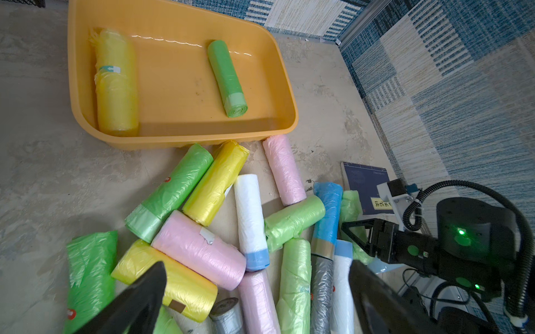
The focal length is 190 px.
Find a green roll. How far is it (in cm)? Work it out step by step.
Pixel: (227, 78)
Edges: (214, 40), (238, 116)
Apparent span = √((238 − 214)² + (116 − 40)²) = 80 px
Real span ≈ 15.1 cm
Distance = focal length × real span ÷ apparent span = 190 × 15.1 ÷ 80 = 35.9 cm
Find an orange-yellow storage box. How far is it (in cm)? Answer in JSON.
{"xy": [179, 141], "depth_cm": 26.4}
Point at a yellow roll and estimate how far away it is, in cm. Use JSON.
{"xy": [115, 83], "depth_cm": 26.5}
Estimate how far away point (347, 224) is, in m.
0.395
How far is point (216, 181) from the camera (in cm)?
29.3
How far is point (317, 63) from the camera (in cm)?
58.7
